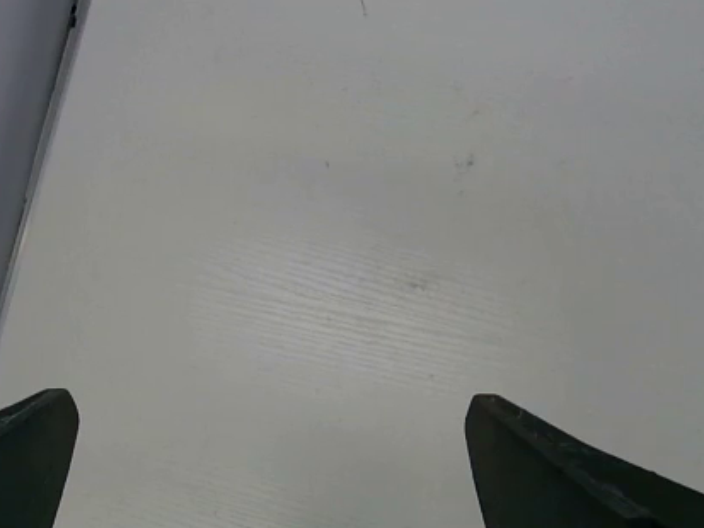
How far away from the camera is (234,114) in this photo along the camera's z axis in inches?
18.52

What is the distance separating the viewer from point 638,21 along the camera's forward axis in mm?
480

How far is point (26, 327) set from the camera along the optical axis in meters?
0.44

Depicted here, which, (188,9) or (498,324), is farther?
(188,9)

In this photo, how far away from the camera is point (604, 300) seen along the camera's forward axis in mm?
446

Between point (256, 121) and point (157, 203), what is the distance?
0.09 m

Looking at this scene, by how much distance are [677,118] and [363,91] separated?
0.683ft

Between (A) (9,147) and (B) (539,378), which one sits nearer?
(B) (539,378)

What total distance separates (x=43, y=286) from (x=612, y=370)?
15.22 inches

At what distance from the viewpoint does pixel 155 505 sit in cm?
42.2

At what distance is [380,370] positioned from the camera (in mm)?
438

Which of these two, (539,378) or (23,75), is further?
(23,75)

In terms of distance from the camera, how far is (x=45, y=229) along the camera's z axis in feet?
1.50

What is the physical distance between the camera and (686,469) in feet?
1.40

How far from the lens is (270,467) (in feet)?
1.40

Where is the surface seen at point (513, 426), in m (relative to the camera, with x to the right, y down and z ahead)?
(0.029, 0.030, 0.121)

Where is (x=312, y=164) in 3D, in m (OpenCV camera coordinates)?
(-0.027, -0.067, 0.464)

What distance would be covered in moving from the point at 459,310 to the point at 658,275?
0.428 feet

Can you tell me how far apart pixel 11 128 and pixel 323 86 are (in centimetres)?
22.9

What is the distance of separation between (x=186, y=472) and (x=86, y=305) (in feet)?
0.44

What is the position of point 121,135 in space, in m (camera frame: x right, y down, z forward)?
(-0.163, -0.091, 0.468)
